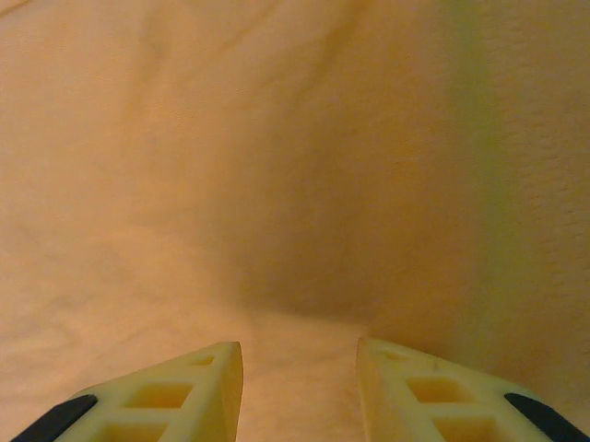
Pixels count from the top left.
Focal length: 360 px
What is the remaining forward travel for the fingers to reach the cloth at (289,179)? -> 3.2 centimeters
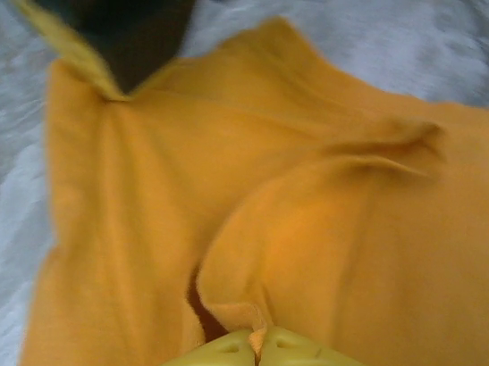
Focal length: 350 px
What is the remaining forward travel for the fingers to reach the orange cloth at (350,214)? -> 7.0 centimeters
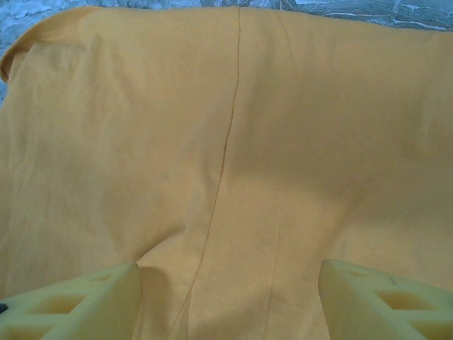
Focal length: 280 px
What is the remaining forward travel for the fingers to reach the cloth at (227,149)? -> 13.9 centimeters
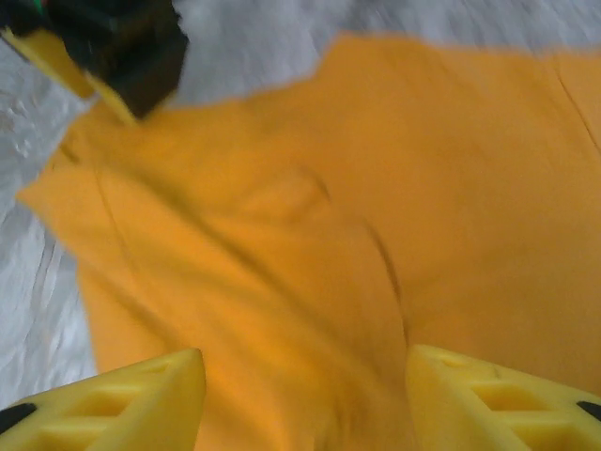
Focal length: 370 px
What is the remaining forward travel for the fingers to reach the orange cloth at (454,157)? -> 17.4 centimeters
